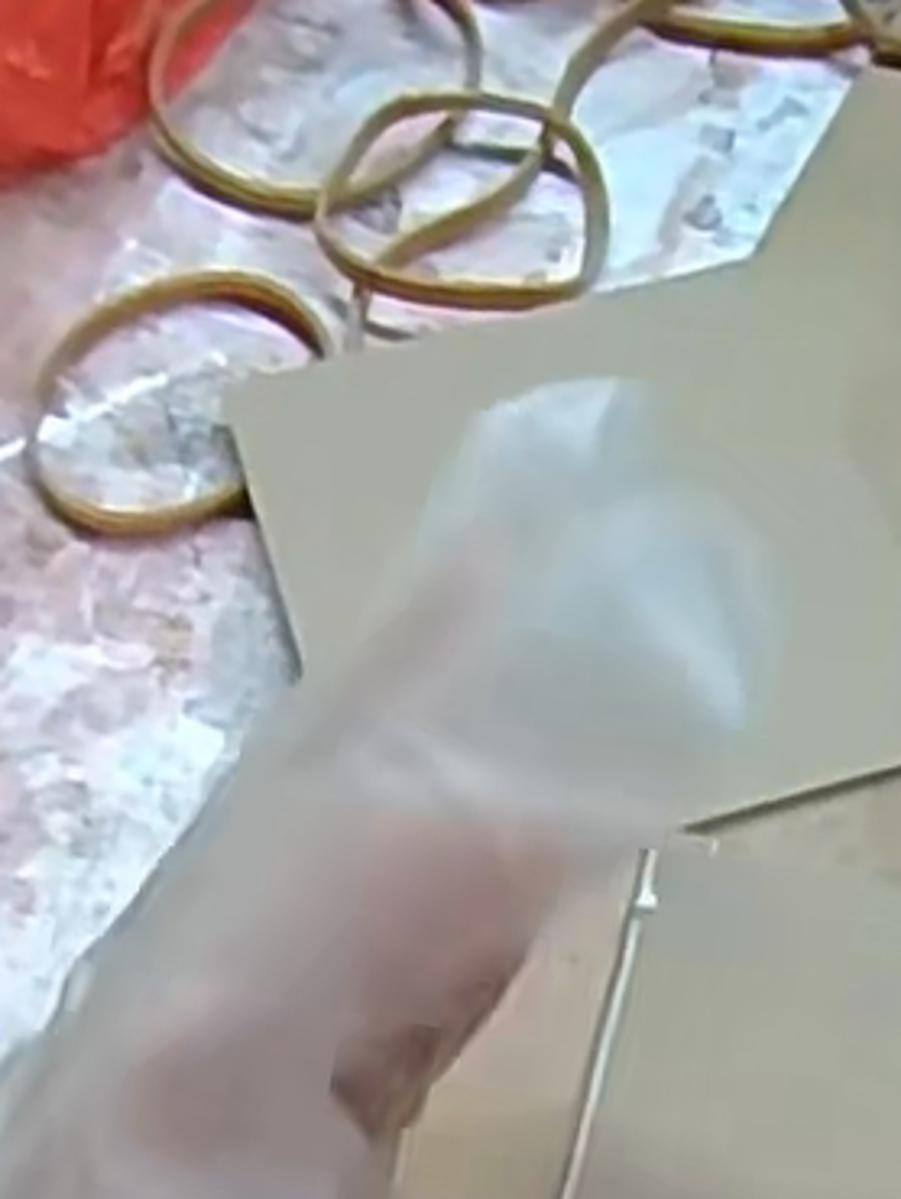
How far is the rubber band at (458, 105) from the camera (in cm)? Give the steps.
Edge pixels: (313, 210), (611, 210)
Real span ≈ 5.9 cm
Span in pixels = 611 − 313 = 298 px
Focal length ≈ 1920 px
Depth = focal length × real span ÷ span in pixels = 1920 × 5.9 ÷ 298 = 38.0 cm
